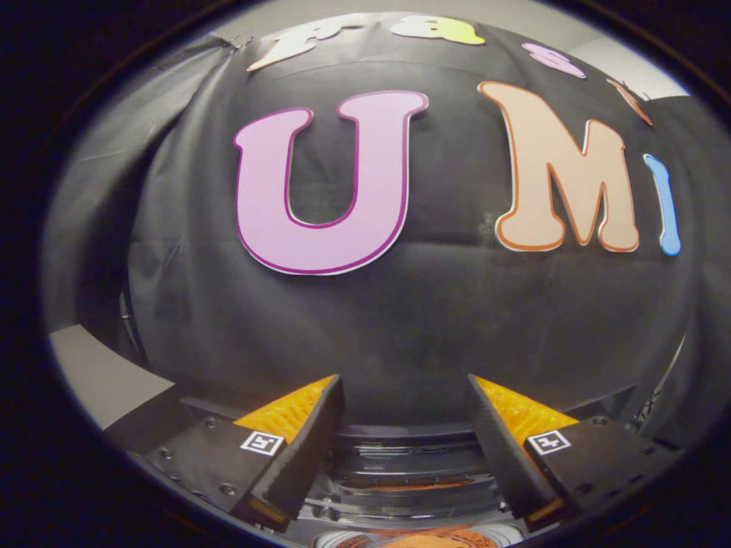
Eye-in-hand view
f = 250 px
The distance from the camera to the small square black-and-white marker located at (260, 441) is 6.4 cm.
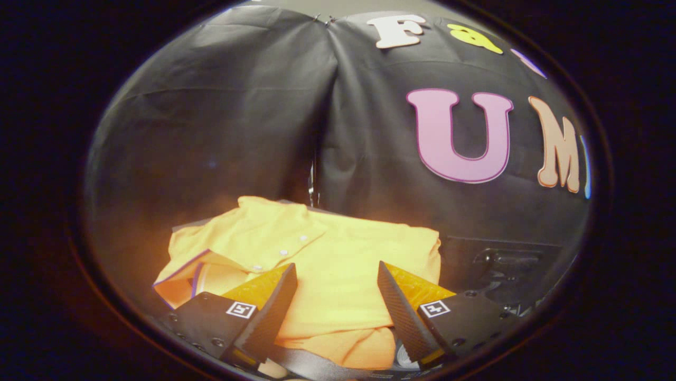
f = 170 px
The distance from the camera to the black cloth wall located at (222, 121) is 36.7 cm.
